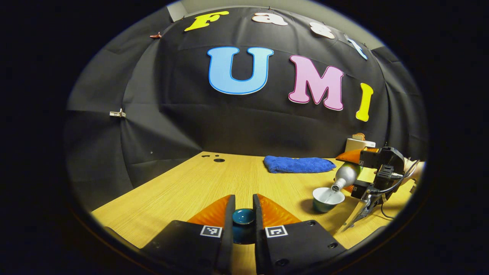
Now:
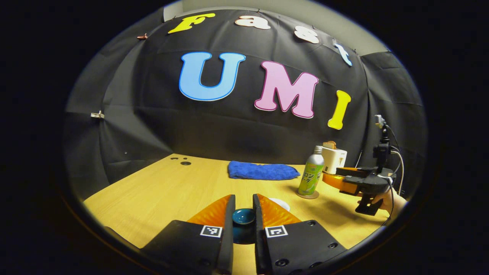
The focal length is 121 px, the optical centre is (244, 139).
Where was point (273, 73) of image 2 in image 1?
[302, 67]
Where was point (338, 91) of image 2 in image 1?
[362, 84]
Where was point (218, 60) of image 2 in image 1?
[247, 54]
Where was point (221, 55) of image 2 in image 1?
[249, 50]
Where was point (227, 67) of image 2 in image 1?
[257, 61]
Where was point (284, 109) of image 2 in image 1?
[316, 101]
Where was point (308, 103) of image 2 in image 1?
[337, 95]
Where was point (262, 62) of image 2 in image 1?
[290, 56]
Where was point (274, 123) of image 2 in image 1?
[308, 116]
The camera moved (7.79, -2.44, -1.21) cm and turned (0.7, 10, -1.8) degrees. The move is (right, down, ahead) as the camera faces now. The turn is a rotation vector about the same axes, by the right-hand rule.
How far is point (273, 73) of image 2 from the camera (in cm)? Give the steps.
In image 1: (302, 67)
Lens distortion: too large to triangulate
Depth ≈ 55.9 cm
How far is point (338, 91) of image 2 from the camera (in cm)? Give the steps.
In image 1: (362, 84)
Lens distortion: too large to triangulate
Depth ≈ 61.2 cm
